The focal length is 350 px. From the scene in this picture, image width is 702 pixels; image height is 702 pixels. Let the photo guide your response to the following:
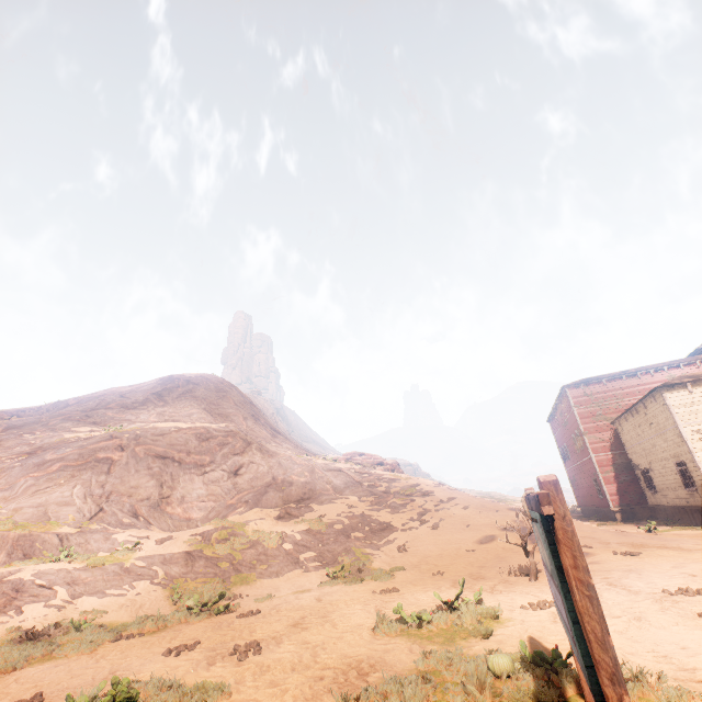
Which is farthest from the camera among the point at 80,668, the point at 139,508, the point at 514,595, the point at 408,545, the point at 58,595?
the point at 139,508

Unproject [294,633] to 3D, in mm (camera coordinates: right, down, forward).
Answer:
(-1265, 6327, 7863)

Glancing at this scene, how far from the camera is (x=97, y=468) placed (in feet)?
68.3

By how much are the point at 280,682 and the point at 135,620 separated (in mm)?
7825

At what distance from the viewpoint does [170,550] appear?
49.5 ft

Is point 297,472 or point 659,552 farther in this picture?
point 297,472

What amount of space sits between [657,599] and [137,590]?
15.4 metres

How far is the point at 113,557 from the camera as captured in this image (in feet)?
45.7

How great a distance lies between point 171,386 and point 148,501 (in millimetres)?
23550

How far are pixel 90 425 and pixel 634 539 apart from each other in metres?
39.6

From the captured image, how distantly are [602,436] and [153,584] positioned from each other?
107ft

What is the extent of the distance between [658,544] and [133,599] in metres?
19.2

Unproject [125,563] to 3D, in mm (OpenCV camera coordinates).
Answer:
(-8815, 8300, 13727)

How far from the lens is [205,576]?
13.9 m

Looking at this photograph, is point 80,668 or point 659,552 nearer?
point 80,668

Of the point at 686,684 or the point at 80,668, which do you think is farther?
the point at 80,668

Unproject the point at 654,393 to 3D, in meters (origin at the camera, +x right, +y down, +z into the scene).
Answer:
(17.48, 2.43, 20.23)

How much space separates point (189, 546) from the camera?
51.0 ft

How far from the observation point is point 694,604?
6.84 metres

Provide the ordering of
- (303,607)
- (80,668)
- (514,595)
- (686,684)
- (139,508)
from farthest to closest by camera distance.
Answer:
(139,508), (303,607), (514,595), (80,668), (686,684)

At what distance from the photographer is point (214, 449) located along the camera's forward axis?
2594 centimetres

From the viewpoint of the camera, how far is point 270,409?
230ft

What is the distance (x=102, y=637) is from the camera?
29.3 ft
